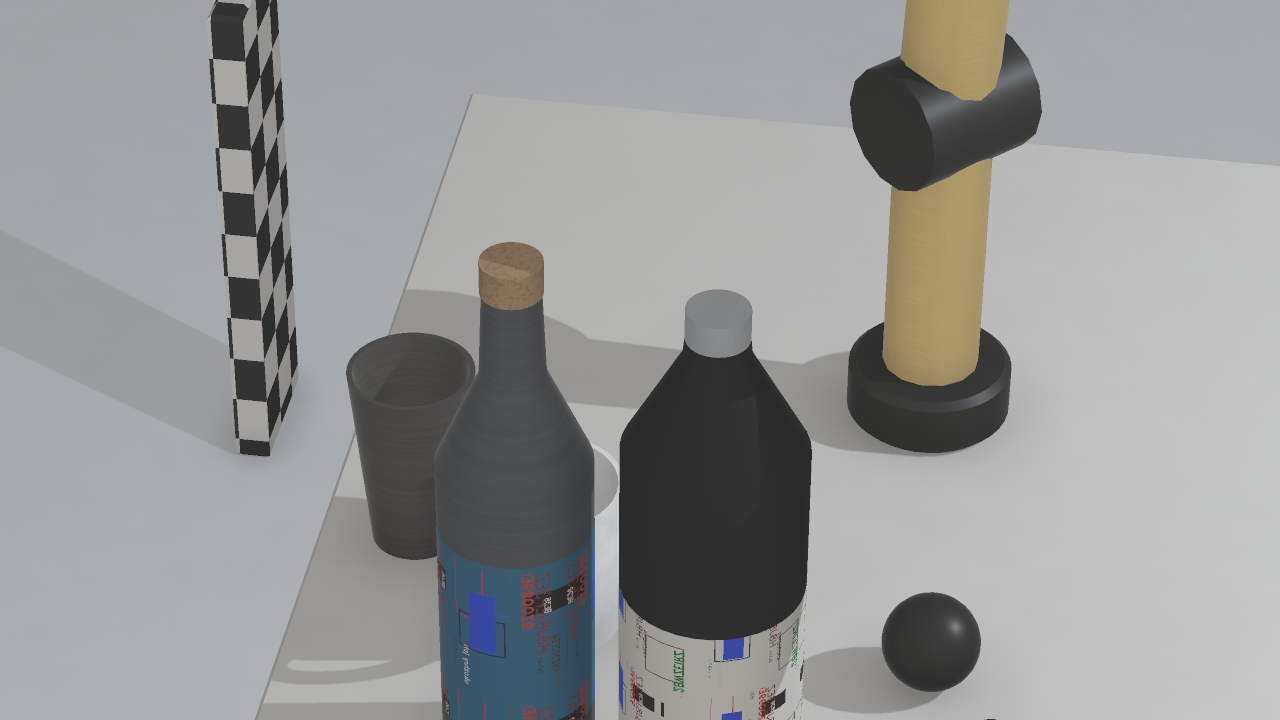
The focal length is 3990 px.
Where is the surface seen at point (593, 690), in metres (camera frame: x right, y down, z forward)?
(-0.023, 0.163, 1.965)

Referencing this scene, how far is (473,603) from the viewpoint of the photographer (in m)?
1.898

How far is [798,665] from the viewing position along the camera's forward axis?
1.876 meters

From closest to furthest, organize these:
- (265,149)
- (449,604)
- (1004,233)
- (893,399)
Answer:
(449,604)
(893,399)
(1004,233)
(265,149)

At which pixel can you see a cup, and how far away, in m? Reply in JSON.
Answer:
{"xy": [405, 431], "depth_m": 2.057}

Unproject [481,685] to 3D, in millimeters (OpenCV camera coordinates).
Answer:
(-77, 157, 1927)

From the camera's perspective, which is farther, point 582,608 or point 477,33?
point 477,33

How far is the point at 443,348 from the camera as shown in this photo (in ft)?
6.879

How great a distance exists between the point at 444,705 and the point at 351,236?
1.924 metres

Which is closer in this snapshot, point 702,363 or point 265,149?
point 702,363

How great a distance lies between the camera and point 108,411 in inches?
142.98

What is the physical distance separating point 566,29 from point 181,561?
3.051 feet

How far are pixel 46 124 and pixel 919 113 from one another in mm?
2086

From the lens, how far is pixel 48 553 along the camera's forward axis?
3.468 m

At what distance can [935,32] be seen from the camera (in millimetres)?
2051

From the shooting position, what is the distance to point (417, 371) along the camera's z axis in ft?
6.920

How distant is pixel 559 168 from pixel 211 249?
1.466 m

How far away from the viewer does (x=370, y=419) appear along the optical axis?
6.759 feet
